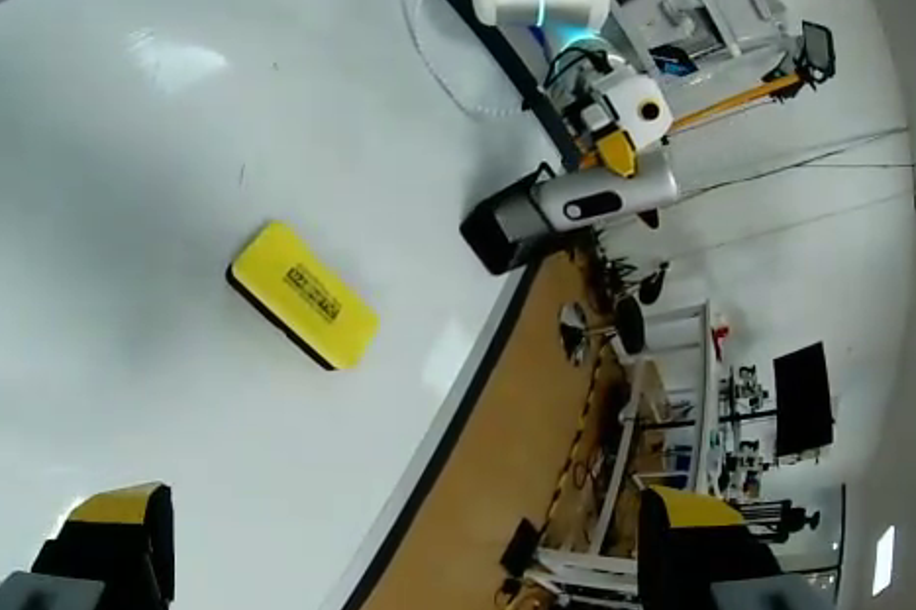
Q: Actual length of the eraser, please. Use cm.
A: I make the eraser about 11.2 centimeters.
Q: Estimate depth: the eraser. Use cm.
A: It's roughly 27.0 centimeters from the lens.
